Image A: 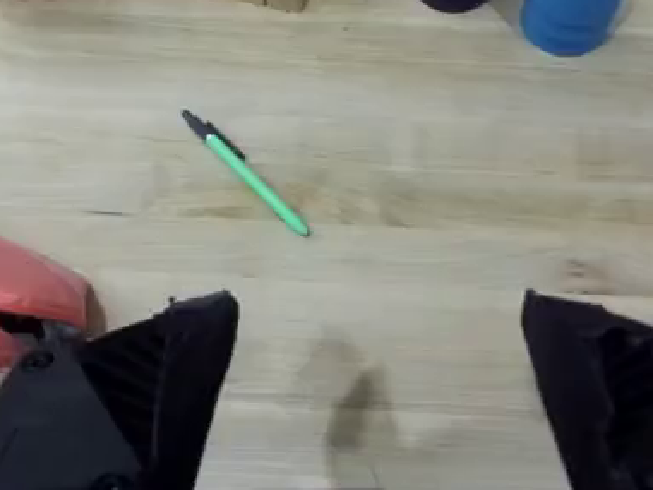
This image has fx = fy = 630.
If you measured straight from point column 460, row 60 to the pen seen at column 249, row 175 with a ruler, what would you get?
0.199 m.
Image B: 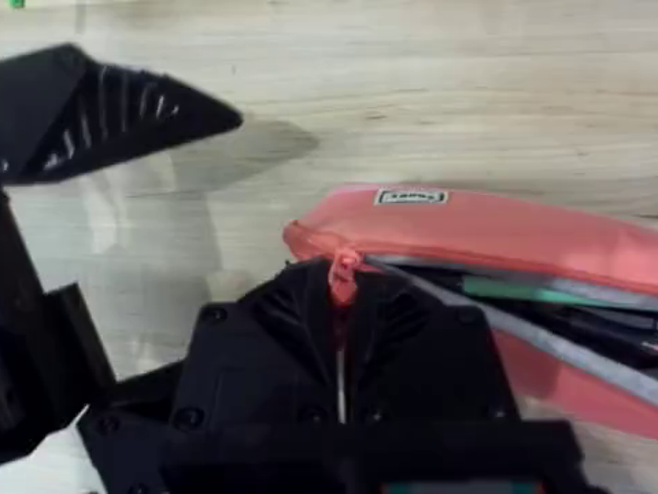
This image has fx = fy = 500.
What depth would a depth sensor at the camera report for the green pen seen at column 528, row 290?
0.200 m.
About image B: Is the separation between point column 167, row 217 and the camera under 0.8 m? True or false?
True.
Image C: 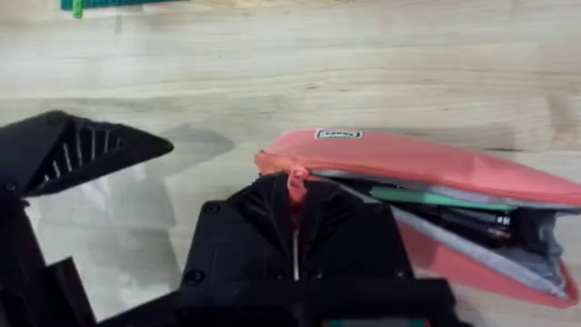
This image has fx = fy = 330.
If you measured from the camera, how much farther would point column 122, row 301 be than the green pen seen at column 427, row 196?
0.146 m.
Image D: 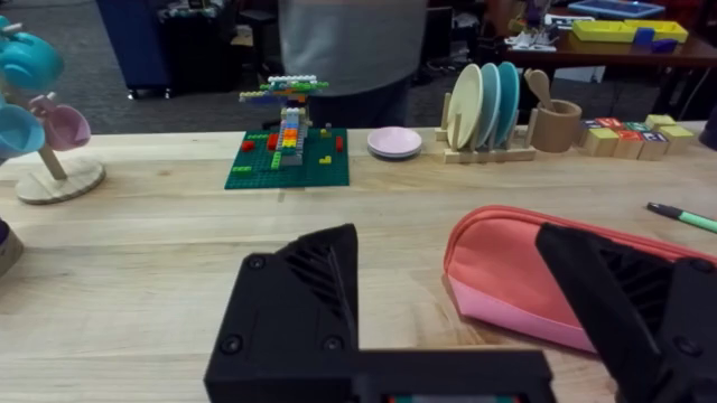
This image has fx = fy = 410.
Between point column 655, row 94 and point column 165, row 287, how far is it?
3.264 m.
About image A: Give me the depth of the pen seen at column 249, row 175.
0.491 m.
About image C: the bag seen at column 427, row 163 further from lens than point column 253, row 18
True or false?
False.
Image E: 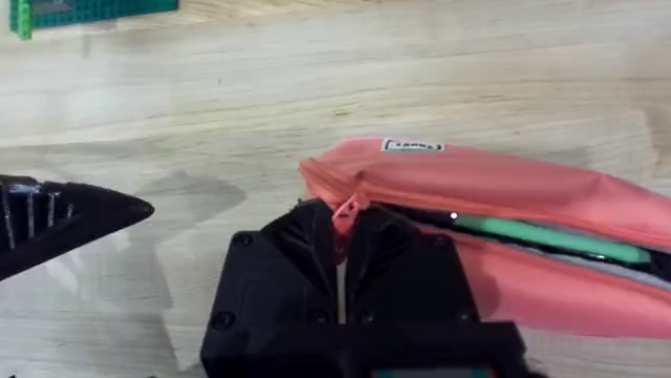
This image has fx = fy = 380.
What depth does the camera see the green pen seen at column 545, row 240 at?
0.193 m.
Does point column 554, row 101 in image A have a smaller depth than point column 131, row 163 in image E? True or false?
False.
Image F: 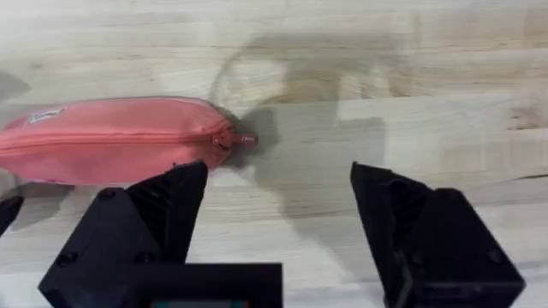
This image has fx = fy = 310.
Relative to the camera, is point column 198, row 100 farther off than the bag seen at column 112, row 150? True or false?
True.
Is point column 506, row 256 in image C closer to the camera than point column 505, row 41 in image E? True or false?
True.
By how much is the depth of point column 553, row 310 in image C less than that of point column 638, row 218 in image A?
0.193 m.
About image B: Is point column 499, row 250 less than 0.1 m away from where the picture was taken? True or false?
False.
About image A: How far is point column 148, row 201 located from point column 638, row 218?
0.377 m.
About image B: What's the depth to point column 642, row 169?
0.273 m.
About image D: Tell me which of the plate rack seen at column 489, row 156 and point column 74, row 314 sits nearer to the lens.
Point column 74, row 314.
